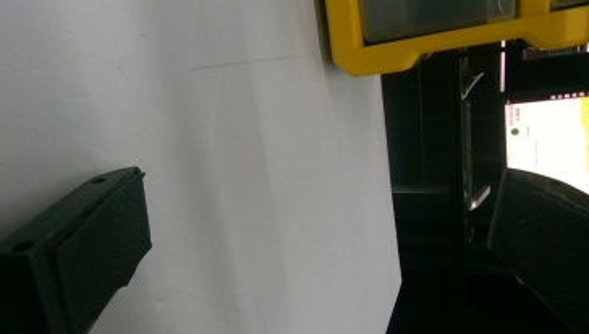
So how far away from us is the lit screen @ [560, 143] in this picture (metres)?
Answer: 1.410 metres.
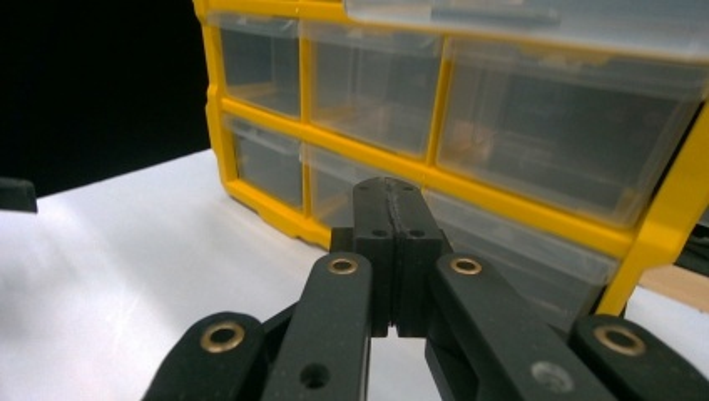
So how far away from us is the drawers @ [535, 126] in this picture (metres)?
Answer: 0.195 metres.
